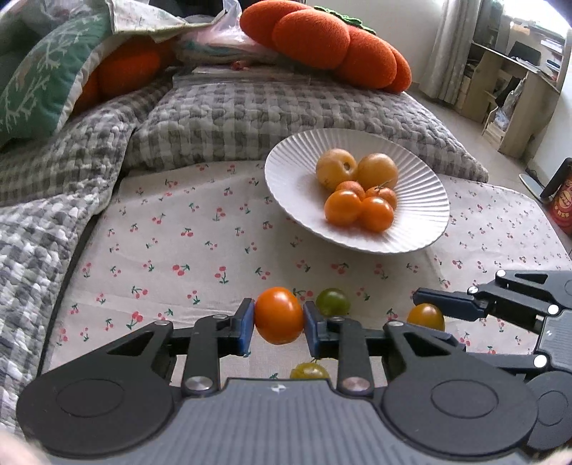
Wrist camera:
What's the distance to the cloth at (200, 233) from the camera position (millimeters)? About 271 mm.
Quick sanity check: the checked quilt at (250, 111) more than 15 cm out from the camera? Yes.
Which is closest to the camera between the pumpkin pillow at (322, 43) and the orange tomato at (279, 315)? The orange tomato.
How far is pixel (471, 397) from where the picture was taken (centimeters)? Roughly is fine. About 4 cm.
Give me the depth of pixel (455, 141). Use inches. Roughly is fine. About 14 in.
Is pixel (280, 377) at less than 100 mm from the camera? No.
